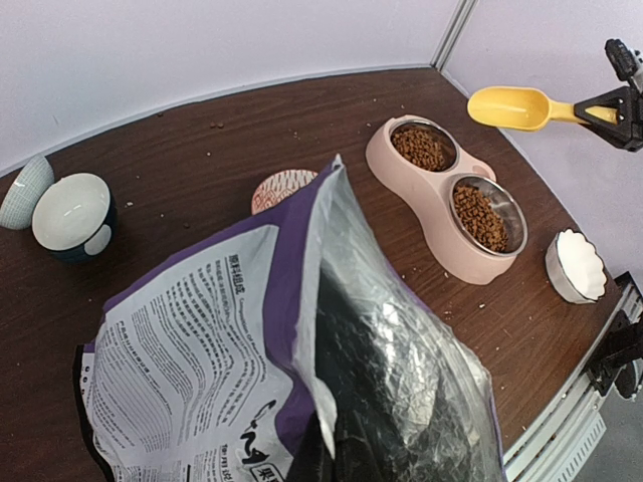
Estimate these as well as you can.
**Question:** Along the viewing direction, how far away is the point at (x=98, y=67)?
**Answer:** roughly 38.1cm

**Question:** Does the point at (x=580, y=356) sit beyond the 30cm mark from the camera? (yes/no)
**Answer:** yes

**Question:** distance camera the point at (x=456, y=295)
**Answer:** roughly 43.7cm

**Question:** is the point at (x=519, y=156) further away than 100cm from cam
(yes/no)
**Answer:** no

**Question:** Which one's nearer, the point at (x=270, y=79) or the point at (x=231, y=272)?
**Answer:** the point at (x=231, y=272)

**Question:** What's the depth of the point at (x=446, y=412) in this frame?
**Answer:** roughly 9.9cm

